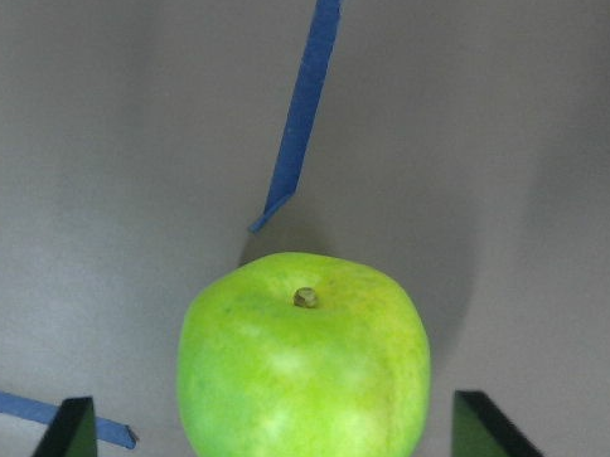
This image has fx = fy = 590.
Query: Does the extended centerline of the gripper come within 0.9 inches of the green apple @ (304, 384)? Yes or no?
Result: Yes.
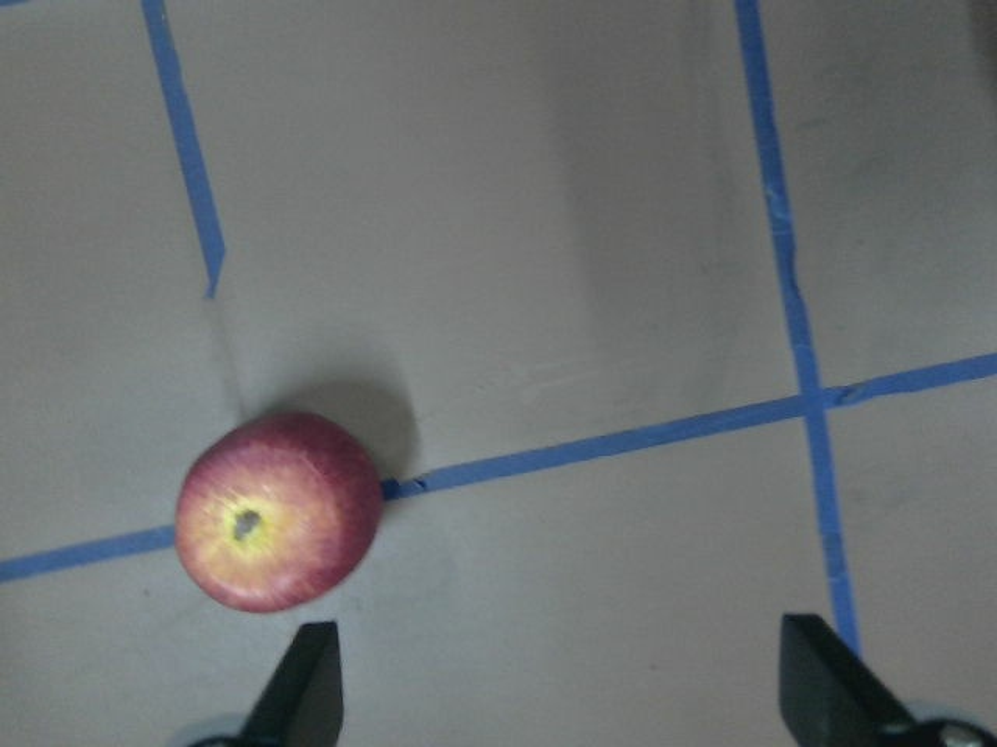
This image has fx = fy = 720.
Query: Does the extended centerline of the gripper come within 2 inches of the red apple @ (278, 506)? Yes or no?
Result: No.
